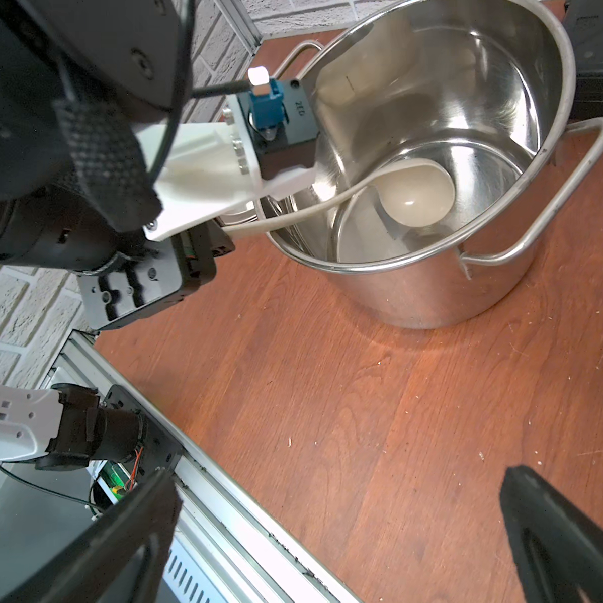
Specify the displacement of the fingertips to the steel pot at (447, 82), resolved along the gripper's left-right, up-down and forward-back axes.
Should be 11.0 centimetres right, 11.7 centimetres up and 36.2 centimetres forward.

